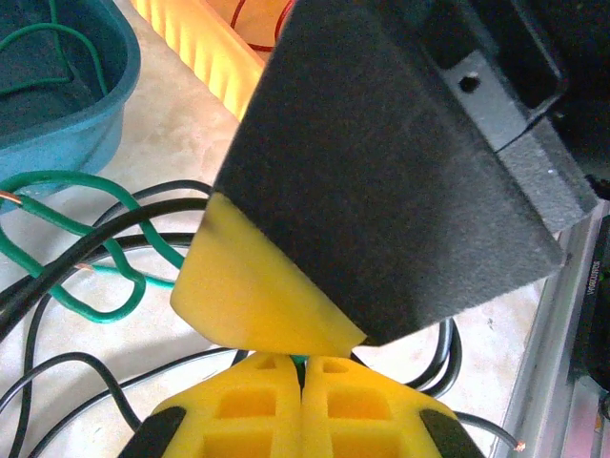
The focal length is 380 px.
<question>the depth at the surface at [129, 63]? Round it.</question>
<answer>~7 inches</answer>
<question>How far do you reckon the surface at [129, 63] is from the surface at [579, 206]? Round it.</question>
<answer>~7 inches</answer>
<question>Tell me the distance from the camera to the surface at [391, 362]. Round it.</question>
<answer>~9 inches</answer>
<question>checking depth order, the surface at [268, 379] or the surface at [87, 343] nearer the camera?</question>
<answer>the surface at [268, 379]</answer>
<question>How far away from the viewer does the surface at [87, 330] sit? Round it.</question>
<answer>~7 inches</answer>
<question>Camera distance of the surface at [76, 412]? Round it.</question>
<answer>~6 inches</answer>
